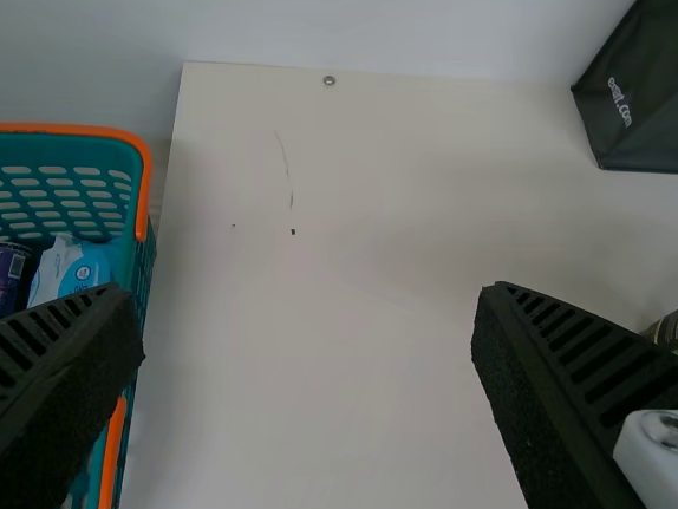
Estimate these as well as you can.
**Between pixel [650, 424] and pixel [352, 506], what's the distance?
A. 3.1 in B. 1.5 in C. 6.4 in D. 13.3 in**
D. 13.3 in

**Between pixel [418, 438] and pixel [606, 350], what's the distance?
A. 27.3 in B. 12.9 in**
B. 12.9 in

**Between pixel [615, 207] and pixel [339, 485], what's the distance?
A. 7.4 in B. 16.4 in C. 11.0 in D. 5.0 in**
B. 16.4 in

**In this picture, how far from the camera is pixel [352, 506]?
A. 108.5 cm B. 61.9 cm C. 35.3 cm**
C. 35.3 cm

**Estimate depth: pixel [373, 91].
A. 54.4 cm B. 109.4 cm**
A. 54.4 cm

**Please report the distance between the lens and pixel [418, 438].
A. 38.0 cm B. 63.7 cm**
A. 38.0 cm

